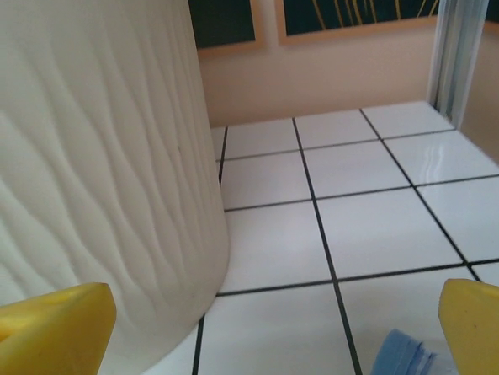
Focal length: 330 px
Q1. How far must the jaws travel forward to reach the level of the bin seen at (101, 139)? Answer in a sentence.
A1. For the fingertips to be even with the bin seen at (101, 139), the arm must advance 5.9 cm.

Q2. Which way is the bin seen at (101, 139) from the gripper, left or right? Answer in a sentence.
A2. For alignment with the bin seen at (101, 139), the direction of travel is left.

